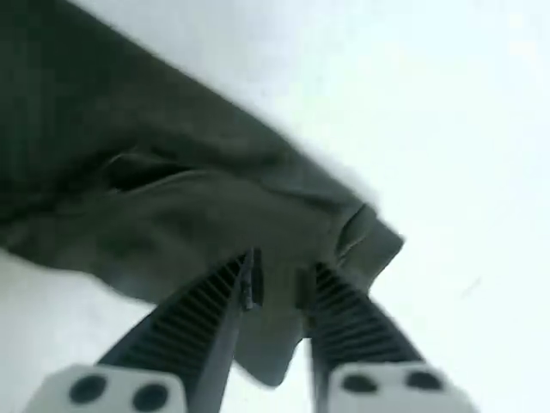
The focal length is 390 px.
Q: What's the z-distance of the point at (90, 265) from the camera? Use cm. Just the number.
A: 19.5
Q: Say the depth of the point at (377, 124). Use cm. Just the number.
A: 19.2
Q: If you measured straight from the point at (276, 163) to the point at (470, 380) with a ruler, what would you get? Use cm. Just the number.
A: 18.6
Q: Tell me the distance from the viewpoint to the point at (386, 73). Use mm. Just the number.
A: 185
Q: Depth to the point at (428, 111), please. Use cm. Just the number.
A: 19.2
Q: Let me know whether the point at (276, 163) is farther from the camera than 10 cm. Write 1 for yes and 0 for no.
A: 1
